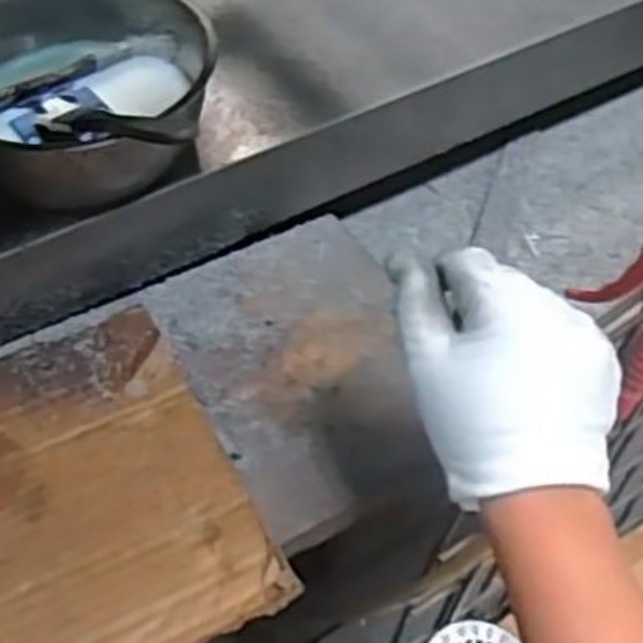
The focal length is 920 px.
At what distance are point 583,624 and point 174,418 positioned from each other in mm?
246

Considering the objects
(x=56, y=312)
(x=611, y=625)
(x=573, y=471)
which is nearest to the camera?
(x=611, y=625)

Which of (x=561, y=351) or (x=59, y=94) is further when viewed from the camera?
(x=59, y=94)

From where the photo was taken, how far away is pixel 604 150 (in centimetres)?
82.7

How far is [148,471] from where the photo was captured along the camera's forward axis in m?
0.520

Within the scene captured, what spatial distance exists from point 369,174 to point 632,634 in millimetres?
410

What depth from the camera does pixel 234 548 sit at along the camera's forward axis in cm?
49.7

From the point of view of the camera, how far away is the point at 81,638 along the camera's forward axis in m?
0.466

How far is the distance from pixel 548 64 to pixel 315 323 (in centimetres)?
32.6

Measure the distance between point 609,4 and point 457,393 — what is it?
459mm

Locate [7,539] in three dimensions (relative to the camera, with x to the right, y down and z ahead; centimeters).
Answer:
(-16.8, 11.6, 49.5)

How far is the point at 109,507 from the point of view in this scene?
0.505 metres

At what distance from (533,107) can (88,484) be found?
48.2cm

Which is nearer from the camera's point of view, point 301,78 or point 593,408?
point 593,408

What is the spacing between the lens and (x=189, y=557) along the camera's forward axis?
1.624ft

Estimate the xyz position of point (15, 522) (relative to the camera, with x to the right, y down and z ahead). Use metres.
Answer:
(-0.166, 0.108, 0.501)

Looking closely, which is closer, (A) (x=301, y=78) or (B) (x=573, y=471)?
(B) (x=573, y=471)

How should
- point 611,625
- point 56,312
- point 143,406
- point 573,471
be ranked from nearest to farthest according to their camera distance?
point 611,625 < point 573,471 < point 143,406 < point 56,312

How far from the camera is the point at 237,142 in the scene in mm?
633

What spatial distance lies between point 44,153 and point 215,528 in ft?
0.753

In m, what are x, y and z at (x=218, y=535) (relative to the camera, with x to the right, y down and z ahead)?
(-0.055, 0.110, 0.501)

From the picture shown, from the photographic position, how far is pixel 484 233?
75.1cm

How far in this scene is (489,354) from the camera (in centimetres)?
42.3
